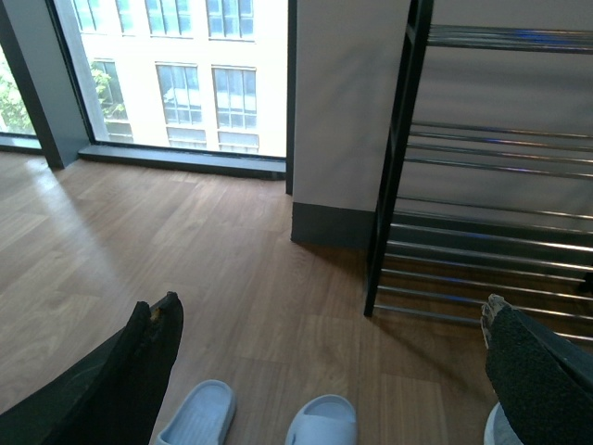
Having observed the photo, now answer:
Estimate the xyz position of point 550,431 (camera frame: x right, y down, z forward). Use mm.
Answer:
(52, 41, 74)

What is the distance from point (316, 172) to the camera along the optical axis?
0.807m

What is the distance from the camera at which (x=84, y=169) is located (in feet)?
4.432

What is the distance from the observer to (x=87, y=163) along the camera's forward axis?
140.3 cm

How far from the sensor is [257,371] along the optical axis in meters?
0.638

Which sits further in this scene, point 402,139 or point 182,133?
point 182,133

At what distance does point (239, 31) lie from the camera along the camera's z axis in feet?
4.032

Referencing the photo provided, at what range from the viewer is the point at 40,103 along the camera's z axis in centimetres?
121.0

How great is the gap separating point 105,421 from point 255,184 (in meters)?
1.193

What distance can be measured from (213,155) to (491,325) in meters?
1.372

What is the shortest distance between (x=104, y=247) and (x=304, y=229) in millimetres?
505

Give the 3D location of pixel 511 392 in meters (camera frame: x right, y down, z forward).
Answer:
(0.049, 0.038, 0.084)

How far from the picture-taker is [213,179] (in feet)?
4.192

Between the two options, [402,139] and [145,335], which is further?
[402,139]

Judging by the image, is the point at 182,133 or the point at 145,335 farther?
the point at 182,133

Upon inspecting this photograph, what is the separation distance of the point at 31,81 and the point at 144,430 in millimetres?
1458

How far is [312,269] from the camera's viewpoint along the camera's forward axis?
33.71 inches

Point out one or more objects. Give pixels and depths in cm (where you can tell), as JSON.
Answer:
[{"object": "slides", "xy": [199, 423], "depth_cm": 54.3}, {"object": "floor-length window", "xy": [176, 75]}, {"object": "grey skirting board", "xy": [328, 222]}]
